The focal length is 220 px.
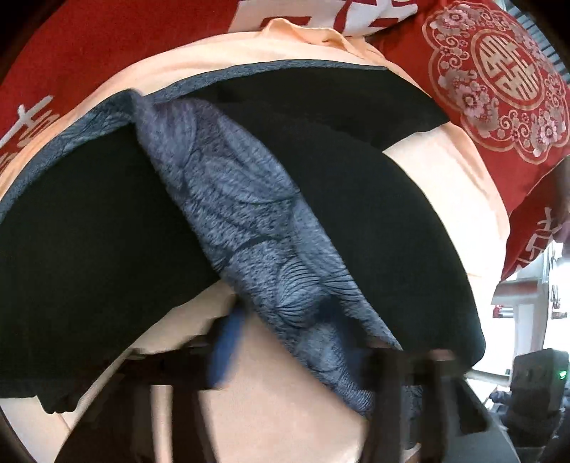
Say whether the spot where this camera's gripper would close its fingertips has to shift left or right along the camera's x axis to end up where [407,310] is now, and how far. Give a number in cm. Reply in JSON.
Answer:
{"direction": "right", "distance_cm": 7.9}

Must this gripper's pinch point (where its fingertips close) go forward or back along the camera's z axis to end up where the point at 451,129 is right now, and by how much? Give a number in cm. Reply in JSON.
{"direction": "forward", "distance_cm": 14.9}

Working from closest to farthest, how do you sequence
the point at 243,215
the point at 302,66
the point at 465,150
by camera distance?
the point at 243,215 < the point at 302,66 < the point at 465,150

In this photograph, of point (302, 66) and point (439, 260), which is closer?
point (439, 260)

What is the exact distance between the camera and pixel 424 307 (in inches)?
4.97

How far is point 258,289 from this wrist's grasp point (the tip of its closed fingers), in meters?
0.028

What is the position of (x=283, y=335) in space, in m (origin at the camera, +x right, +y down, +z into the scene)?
(-0.001, 0.051, 0.112)

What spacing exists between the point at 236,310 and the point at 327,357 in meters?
0.056

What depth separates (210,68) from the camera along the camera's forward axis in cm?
16.5

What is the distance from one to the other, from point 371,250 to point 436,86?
425mm

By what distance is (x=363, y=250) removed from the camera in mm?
125

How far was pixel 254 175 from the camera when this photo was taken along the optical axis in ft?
0.353

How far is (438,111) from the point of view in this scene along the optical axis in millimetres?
264

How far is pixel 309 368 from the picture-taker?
0.113m

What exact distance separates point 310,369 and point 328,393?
27mm

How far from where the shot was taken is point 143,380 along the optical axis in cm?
5.7

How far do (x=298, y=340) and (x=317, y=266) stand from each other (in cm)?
4.2

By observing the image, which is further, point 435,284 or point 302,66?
point 302,66

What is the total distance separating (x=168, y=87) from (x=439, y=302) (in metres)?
0.283

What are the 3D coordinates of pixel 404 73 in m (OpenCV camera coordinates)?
(0.240, -0.338, 0.303)

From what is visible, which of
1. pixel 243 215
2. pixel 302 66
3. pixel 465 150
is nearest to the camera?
pixel 243 215

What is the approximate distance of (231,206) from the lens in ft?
0.349

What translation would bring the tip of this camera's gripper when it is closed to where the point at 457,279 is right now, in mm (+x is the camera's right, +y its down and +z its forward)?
(132, -5, 1)

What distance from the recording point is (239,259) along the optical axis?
0.107m

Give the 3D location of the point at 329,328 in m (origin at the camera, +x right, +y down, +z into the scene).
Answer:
(0.023, 0.046, 0.109)

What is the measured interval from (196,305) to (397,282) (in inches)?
4.96

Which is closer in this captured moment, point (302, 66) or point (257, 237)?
point (257, 237)
